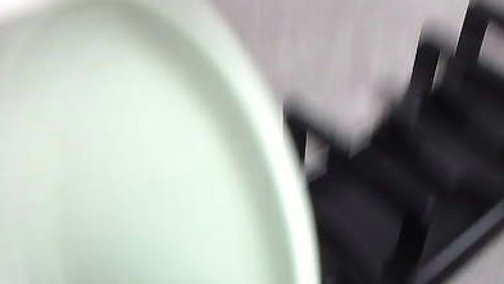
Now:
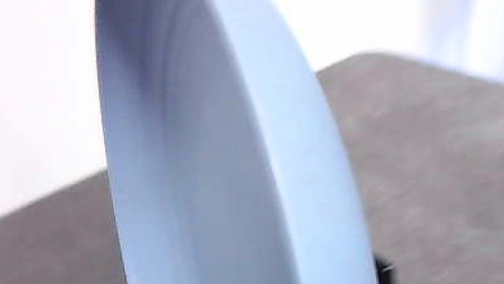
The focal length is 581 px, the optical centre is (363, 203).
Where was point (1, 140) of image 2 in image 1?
out of view
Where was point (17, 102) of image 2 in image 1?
out of view
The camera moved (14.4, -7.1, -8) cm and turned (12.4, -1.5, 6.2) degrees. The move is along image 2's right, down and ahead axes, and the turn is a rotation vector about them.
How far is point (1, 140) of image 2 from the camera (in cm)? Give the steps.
Match in image 1: out of view, so can't triangulate
Estimated depth ~ 61.7 cm
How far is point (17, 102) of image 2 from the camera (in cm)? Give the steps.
Match in image 1: out of view, so can't triangulate
Estimated depth ~ 61.5 cm
